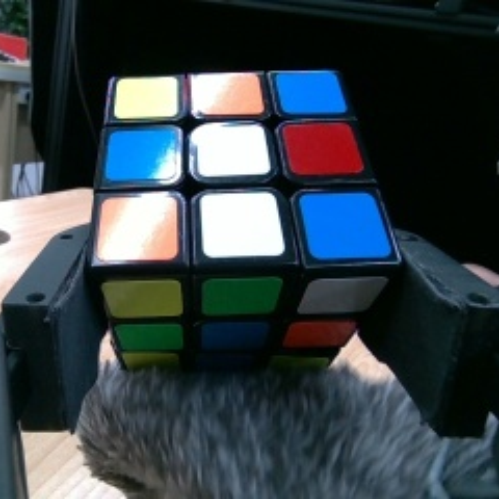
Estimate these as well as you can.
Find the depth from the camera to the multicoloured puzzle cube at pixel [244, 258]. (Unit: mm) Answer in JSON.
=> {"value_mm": 83}
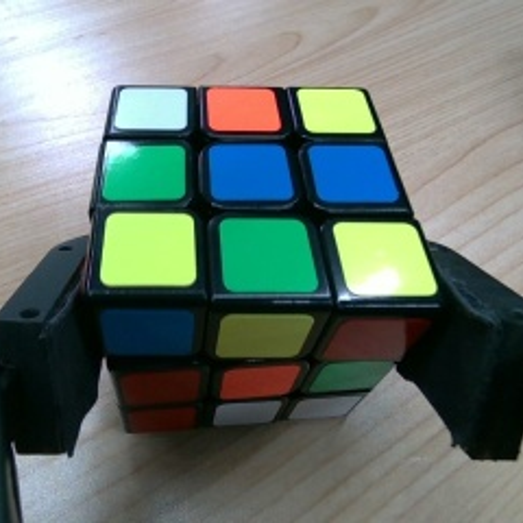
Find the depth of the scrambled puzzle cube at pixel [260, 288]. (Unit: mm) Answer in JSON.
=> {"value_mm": 69}
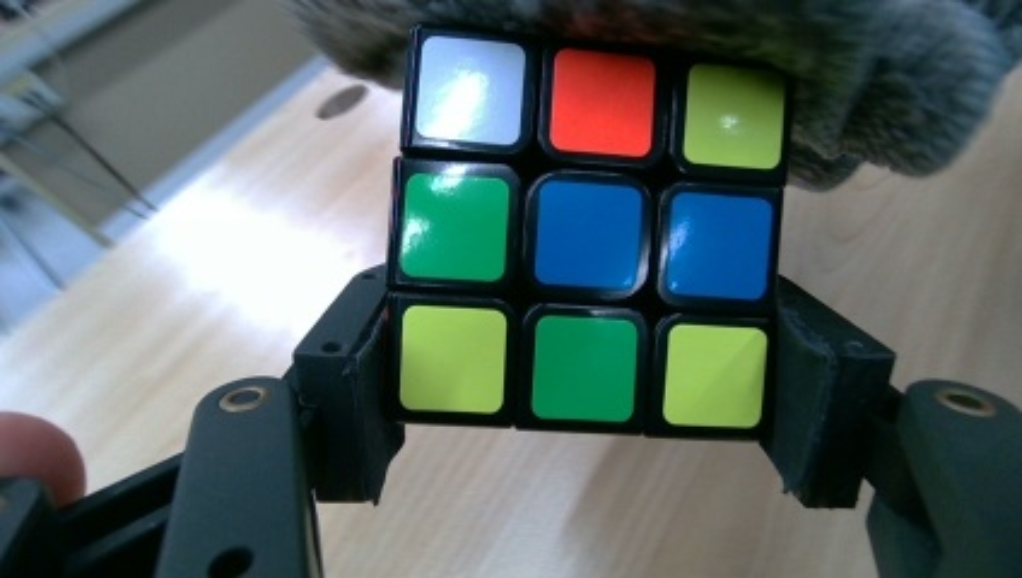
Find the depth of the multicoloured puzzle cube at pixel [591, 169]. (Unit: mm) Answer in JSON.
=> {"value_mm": 83}
